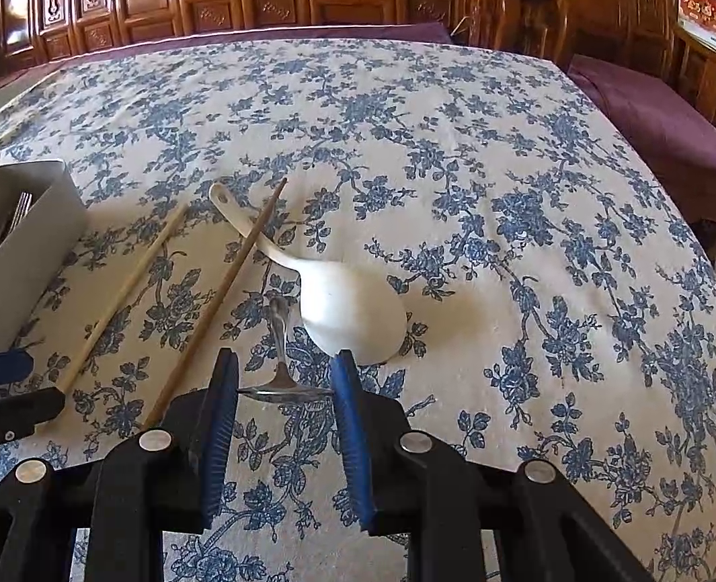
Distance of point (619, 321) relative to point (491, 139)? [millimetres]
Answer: 220 millimetres
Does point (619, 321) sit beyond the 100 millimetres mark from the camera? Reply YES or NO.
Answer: YES
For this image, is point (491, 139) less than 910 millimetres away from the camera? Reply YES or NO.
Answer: YES
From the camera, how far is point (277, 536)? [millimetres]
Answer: 150 millimetres
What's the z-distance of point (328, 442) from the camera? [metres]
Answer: 0.181 metres
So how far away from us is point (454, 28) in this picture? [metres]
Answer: 1.027 metres
